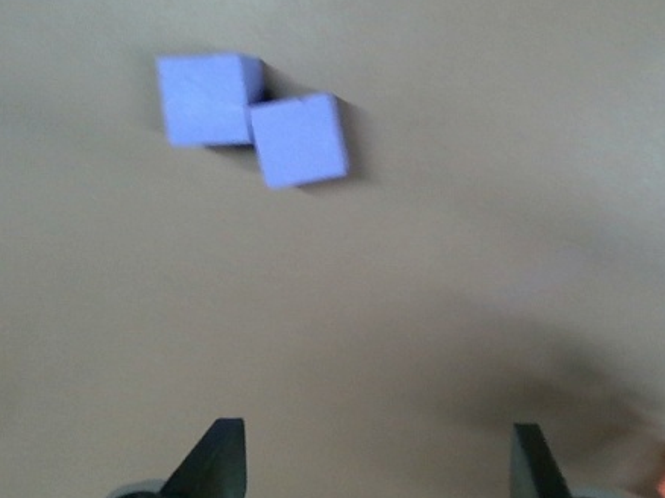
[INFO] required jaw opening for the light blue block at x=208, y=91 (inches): 2.8
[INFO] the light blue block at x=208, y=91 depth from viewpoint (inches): 16.4
